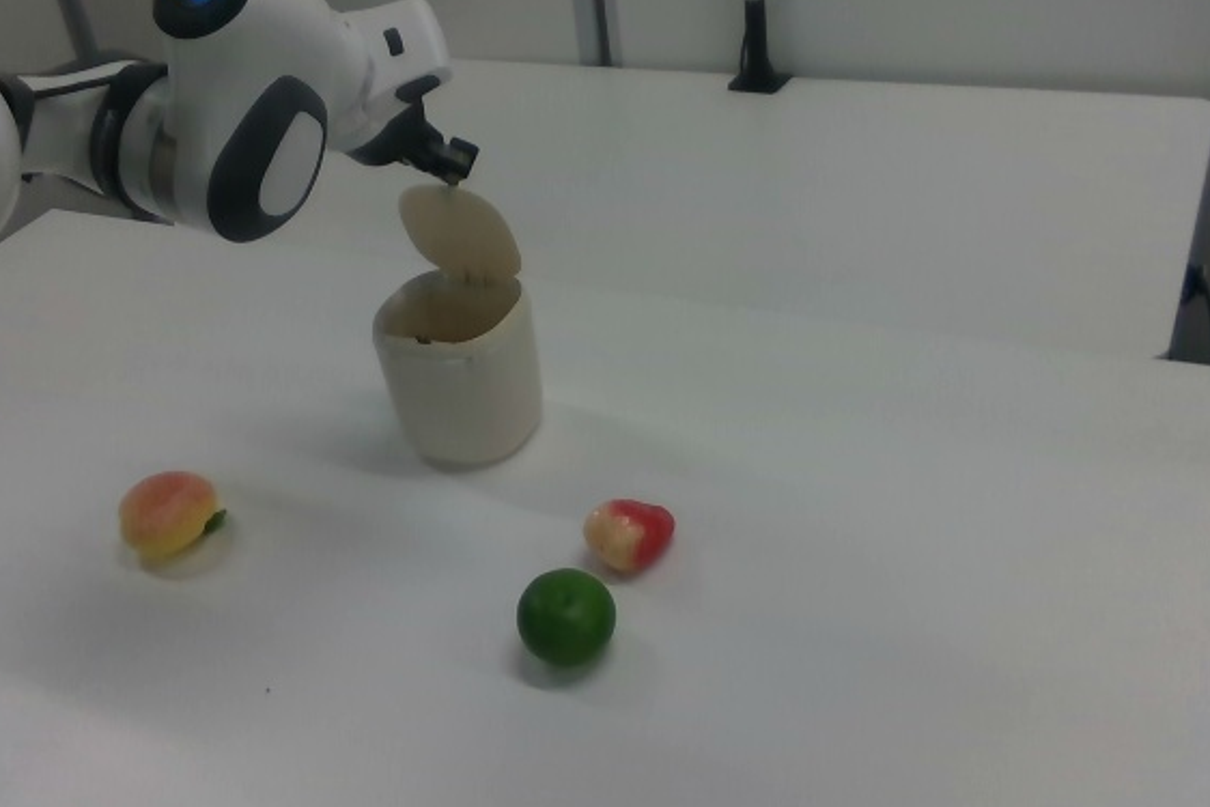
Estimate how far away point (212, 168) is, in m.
0.814
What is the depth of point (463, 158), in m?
1.025
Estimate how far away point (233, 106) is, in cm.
81.2
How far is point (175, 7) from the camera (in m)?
0.802
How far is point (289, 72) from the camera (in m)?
0.834
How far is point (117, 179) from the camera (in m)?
0.855
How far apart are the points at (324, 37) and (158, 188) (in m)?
0.145
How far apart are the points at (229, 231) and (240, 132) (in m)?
0.066
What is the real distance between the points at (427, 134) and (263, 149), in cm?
20.5
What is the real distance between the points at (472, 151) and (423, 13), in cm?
13.3
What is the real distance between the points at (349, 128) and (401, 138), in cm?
6.5
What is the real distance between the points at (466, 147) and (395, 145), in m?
0.068
